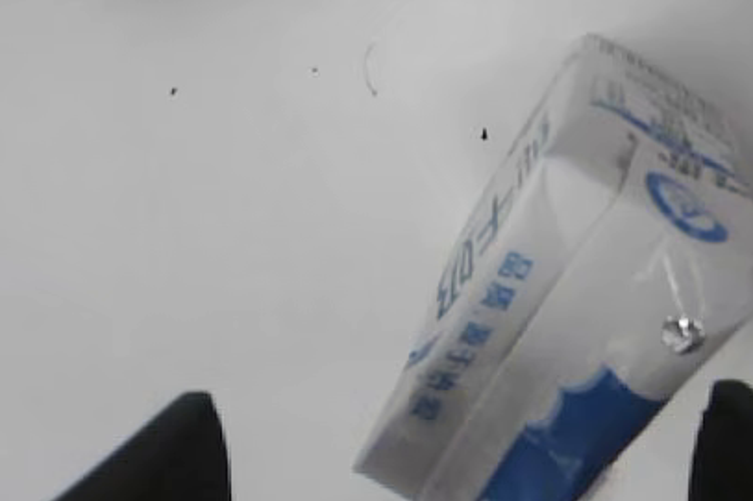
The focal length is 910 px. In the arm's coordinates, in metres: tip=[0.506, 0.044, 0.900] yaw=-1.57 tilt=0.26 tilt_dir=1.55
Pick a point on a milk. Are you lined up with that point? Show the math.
Milk: at (581, 302)
Spot straight below the gripper: (490, 392)
Offset right in the image: about 0.013 m
Offset up in the image: about 0.017 m
Image right, in the arm's axes = (cos(yaw), sin(yaw)) = (cos(-1.57), sin(-1.57)) = (0.001, -1.000)
Image up, in the arm's axes = (-sin(yaw), cos(yaw)) = (1.000, 0.001)
Move = offset right * image right + offset up * image up = 0.013 * (0.001, -1.000) + 0.017 * (1.000, 0.001) = (0.017, -0.013) m
New position = tip + move = (0.506, 0.044) + (0.017, -0.013) = (0.523, 0.031) m
Distance to move = sqrt(0.017^2 + (-0.013)^2) = 0.021 m
Lined up (within 0.02 m)? 0.021 >= 0.02, so no
